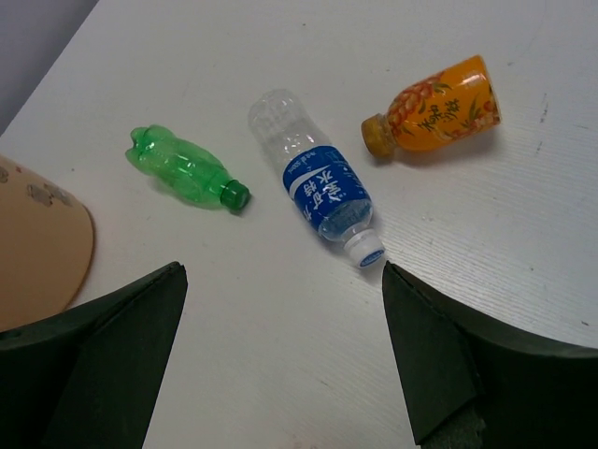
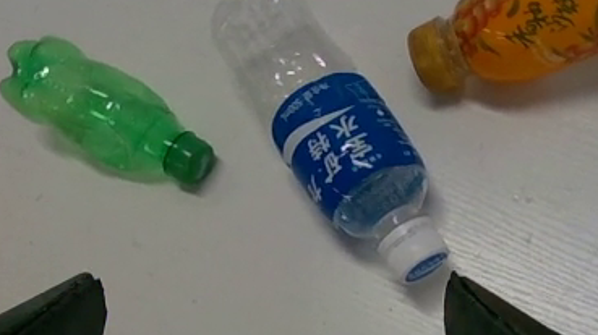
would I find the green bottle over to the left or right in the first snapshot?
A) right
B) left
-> B
